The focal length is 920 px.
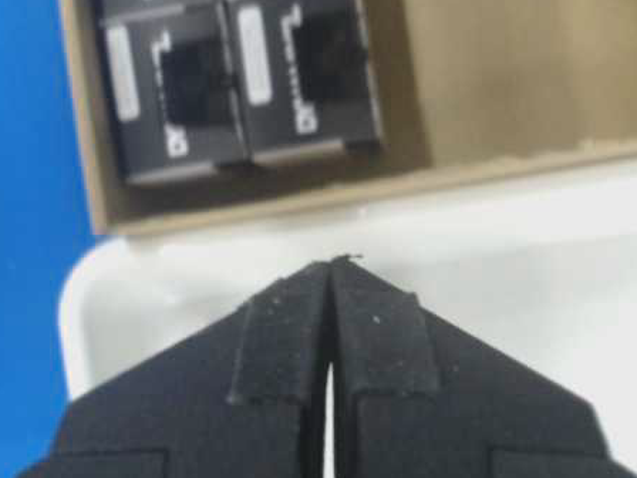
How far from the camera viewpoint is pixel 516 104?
1.248 feet

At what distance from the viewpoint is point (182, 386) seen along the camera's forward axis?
96mm

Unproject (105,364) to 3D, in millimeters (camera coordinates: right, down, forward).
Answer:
(-85, 51, 368)

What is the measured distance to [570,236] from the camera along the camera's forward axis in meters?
0.375

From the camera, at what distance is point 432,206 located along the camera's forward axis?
1.114 feet

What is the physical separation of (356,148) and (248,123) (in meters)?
0.041

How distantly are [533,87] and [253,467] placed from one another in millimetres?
323

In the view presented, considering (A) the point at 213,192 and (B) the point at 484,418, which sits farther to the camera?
(A) the point at 213,192

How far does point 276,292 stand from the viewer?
5.25 inches

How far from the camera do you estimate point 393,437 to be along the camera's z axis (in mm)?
91

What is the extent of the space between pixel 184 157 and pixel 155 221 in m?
0.027

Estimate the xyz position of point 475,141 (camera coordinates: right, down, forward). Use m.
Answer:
(0.064, -0.040, 0.382)

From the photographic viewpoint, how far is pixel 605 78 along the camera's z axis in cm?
37.7

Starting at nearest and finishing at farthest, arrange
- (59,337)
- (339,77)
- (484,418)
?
(484,418), (339,77), (59,337)

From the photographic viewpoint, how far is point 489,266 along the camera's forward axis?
1.244 feet

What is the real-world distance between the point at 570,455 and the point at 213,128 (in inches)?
10.75

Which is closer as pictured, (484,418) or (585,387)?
(484,418)

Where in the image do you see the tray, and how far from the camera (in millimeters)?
(585, 273), 375 millimeters
